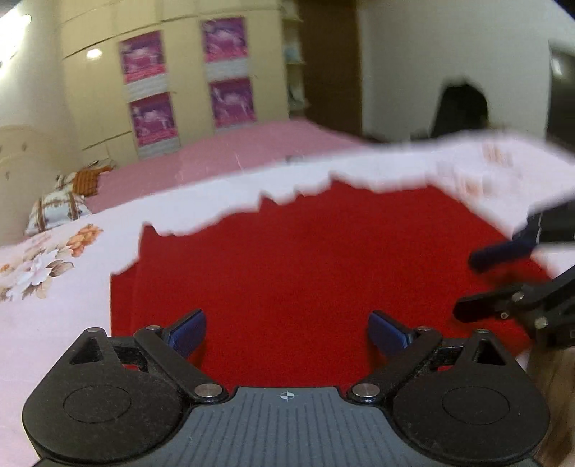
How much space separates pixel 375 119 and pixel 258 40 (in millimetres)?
1855

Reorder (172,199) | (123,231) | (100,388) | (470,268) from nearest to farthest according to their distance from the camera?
1. (100,388)
2. (470,268)
3. (123,231)
4. (172,199)

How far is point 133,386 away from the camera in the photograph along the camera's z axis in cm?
5.6

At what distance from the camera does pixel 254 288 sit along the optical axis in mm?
208

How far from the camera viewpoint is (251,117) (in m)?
2.311

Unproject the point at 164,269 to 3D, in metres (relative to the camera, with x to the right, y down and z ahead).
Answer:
(-0.110, 0.018, 0.221)

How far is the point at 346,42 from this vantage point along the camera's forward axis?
2.486 m

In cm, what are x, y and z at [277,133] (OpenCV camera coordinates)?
(-6.6, -73.1, 158.6)

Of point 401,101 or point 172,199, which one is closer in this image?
point 172,199

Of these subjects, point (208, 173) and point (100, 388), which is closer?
point (100, 388)

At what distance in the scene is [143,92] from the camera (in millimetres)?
1806

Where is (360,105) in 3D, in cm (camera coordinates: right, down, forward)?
(94.9, -186.7, 305.7)

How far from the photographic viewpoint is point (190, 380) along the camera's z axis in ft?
0.211

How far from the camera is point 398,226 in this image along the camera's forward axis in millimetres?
255

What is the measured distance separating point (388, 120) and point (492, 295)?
3.358 metres

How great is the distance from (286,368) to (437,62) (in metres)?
2.844

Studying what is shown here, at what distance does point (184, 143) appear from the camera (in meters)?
2.213

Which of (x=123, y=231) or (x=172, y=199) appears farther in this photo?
(x=172, y=199)

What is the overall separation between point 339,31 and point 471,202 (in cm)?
328.3

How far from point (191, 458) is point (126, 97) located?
2.607 metres

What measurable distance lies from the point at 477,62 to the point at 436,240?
7.883 ft

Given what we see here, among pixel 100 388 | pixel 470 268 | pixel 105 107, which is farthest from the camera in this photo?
pixel 105 107

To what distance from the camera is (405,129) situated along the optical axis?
2.647m
